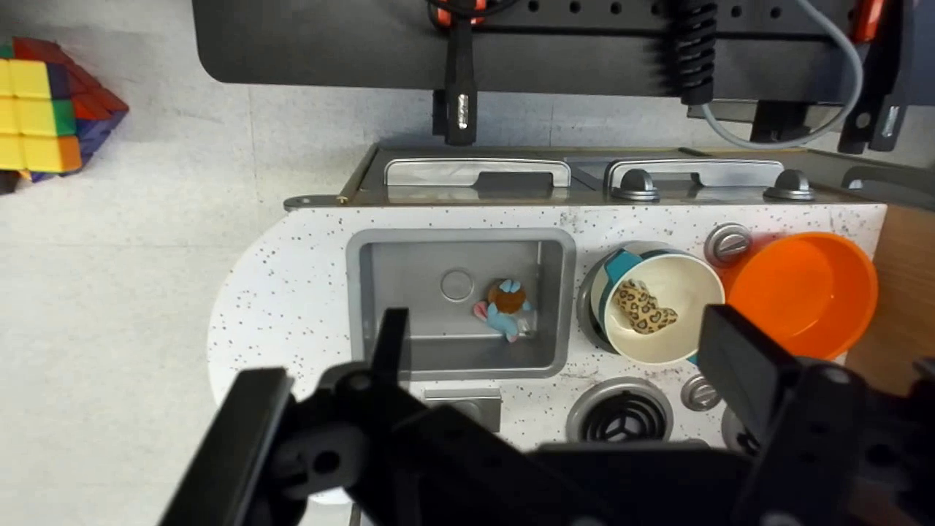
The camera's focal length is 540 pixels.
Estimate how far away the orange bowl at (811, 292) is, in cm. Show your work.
Real size ≈ 13.5 cm
Edges: (759, 248), (865, 331)
Size in pixels = √((865 - 759)² + (331 - 248)²) = 135 px
Depth = focal length × real size / size in pixels = 540 × 13.5 / 135 = 54.0 cm
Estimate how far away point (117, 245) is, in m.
1.20
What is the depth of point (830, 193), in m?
0.65
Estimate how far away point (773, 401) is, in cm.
12.6
